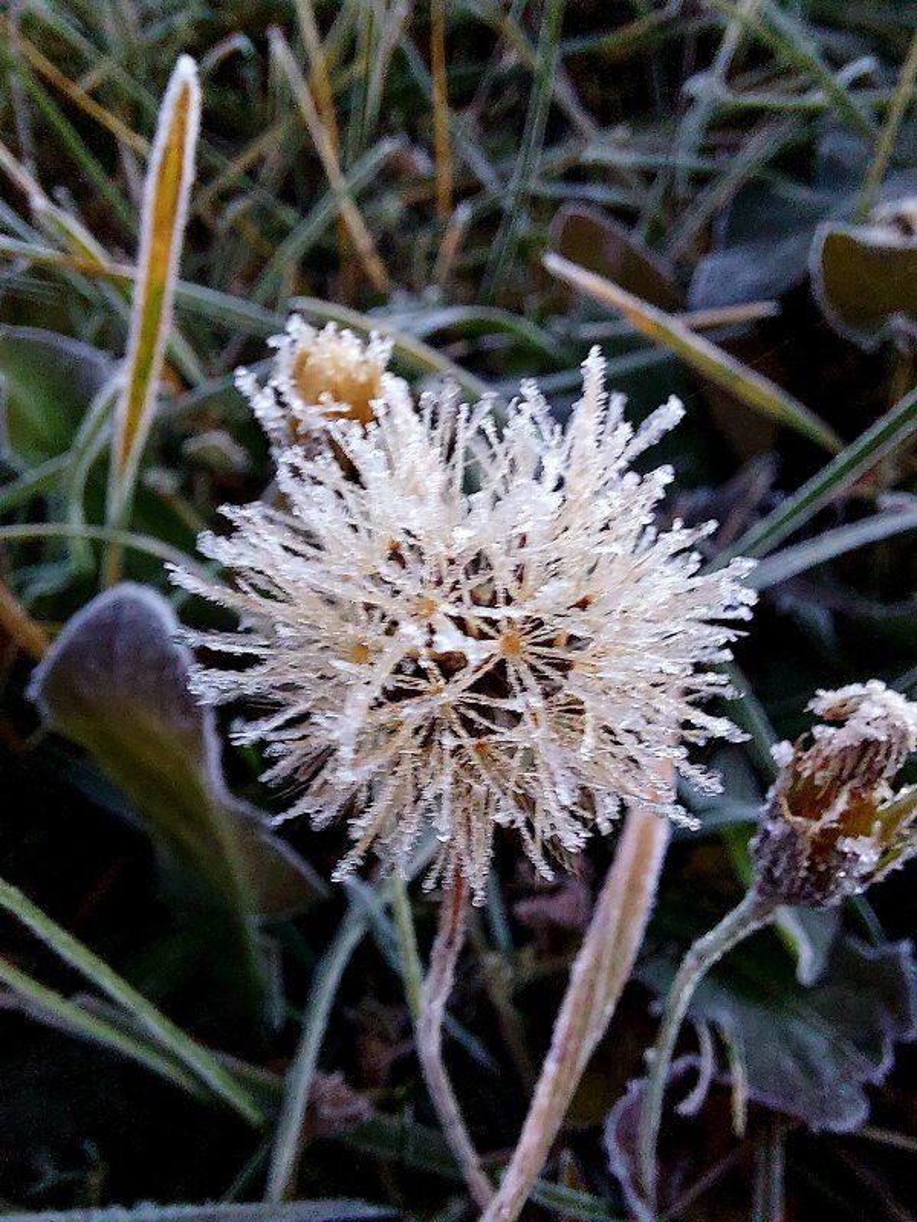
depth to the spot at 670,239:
19.2 centimeters
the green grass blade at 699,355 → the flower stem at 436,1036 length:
6.9 centimeters
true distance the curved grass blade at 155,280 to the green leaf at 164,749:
4.1 centimeters
